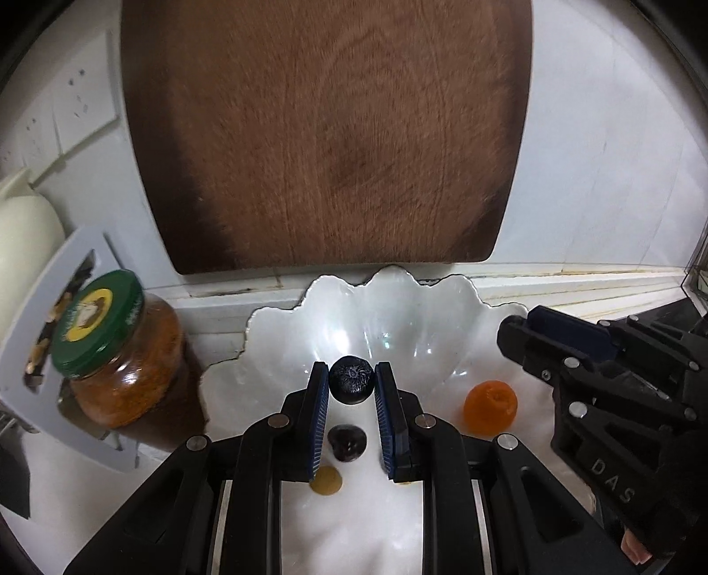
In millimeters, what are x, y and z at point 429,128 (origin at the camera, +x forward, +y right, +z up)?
(135, 47, 104)

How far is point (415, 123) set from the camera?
5.25 inches

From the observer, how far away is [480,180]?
158 millimetres

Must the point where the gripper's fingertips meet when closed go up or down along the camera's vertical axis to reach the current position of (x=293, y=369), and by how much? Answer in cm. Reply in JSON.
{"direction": "down", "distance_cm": 2.1}

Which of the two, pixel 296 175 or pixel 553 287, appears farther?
pixel 553 287

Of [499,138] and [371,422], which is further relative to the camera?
[371,422]

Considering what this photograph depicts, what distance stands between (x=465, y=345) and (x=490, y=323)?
3.1cm

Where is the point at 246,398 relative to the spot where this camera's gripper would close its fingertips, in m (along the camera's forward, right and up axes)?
(0.048, -0.075, -0.036)

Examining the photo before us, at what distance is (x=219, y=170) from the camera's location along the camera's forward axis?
0.474 ft

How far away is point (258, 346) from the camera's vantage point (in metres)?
0.195

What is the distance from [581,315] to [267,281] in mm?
410

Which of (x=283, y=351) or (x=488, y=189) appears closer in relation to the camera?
(x=488, y=189)

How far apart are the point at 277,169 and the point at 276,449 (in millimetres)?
150

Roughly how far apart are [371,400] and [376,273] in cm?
11.1

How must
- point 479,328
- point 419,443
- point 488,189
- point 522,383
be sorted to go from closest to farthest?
point 419,443 → point 488,189 → point 522,383 → point 479,328

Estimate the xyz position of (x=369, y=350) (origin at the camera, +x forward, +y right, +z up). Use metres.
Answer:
(0.243, 0.017, -0.046)

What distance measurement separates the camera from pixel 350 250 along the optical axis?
7.71 inches

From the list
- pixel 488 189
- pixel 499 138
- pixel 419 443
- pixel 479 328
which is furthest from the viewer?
pixel 479 328

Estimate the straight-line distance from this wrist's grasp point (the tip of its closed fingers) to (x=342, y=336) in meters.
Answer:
0.106

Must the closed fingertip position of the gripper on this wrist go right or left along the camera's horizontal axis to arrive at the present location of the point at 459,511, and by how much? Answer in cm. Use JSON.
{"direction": "right", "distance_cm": 2.2}

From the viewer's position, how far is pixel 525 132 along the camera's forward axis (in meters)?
0.157

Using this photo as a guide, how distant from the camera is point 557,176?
18.4 centimetres

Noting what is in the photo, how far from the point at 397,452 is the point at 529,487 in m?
0.038

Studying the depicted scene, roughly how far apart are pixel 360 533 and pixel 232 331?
231 millimetres

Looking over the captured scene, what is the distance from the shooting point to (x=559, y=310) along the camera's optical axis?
29.1 cm

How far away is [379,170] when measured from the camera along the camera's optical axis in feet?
0.509

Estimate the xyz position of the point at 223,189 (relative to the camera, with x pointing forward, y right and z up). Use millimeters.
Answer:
(154, -84, 72)
